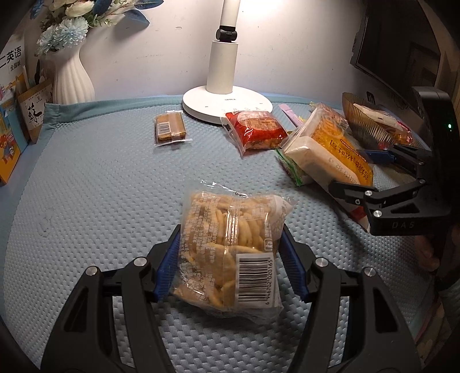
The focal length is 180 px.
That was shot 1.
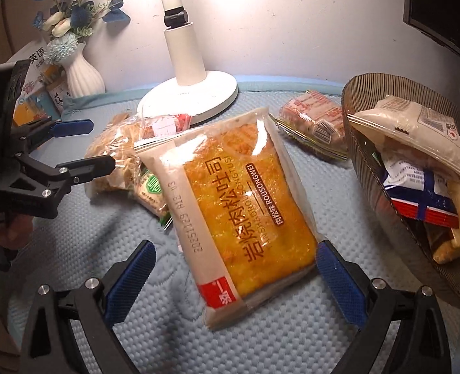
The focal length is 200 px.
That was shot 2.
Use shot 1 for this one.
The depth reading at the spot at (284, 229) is 10.0 cm.
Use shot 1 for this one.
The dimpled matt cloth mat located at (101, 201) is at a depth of 13.6 cm.
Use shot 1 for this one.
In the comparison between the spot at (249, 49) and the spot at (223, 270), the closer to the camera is the spot at (223, 270).
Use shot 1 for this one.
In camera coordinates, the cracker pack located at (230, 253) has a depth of 8.3 cm.
